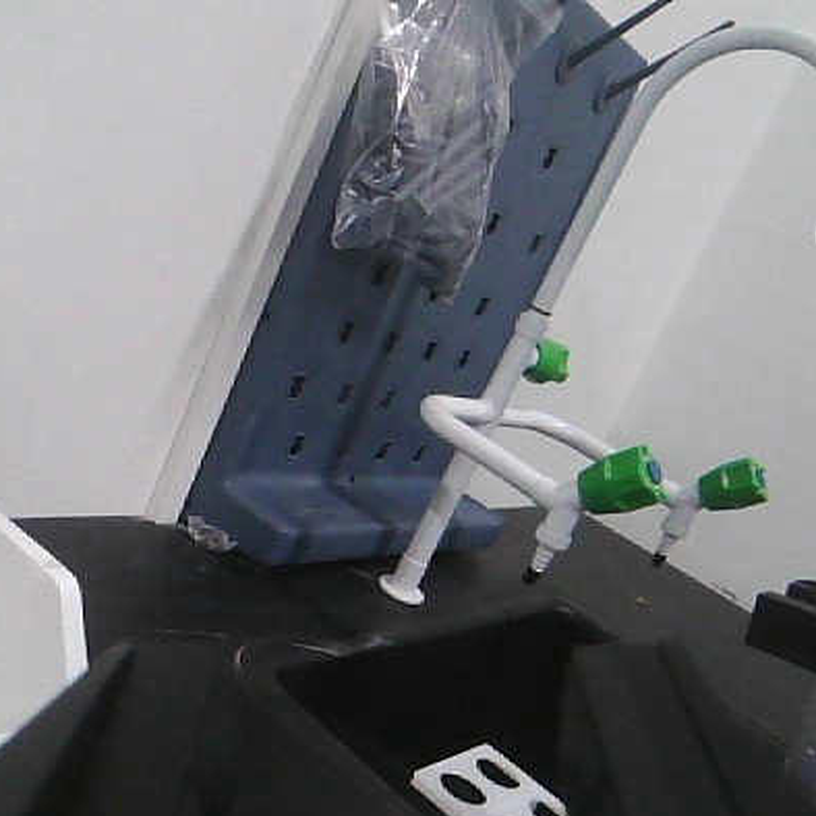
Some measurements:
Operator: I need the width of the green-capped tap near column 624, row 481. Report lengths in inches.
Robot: 2.1 inches.
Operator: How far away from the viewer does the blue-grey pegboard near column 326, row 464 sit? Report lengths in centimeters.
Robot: 95.3 centimeters.
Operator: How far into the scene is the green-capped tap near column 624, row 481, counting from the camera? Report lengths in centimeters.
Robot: 66.9 centimeters.
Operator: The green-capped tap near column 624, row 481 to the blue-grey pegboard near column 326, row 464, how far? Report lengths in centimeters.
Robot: 35.5 centimeters.
